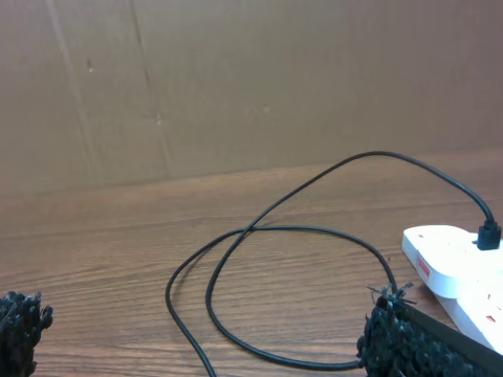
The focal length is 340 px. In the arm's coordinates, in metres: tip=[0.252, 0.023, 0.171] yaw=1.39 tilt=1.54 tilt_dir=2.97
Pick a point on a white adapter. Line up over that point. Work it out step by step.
White adapter: pixel (473, 276)
Where the gripper would land: below the picture
Error right in the picture ≈ 0.186 m
Error up in the picture ≈ 0.136 m
Picture right, in the arm's axes = (cos(yaw), sin(yaw)) = (cos(1.39), sin(1.39)) = (0.180, 0.984)
Picture up, in the arm's axes = (-sin(yaw), cos(yaw)) = (-0.984, 0.180)
Move = error right * picture right + error up * picture up = 0.186 * (0.180, 0.984) + 0.136 * (-0.984, 0.180) = (-0.100, 0.208) m
Target = tip + move = (0.252, 0.023) + (-0.100, 0.208) = (0.152, 0.231) m
Distance to move = sqrt((-0.100)^2 + 0.208^2) = 0.231 m
Already lined up (within 0.02 m)? 0.231 >= 0.02, so no
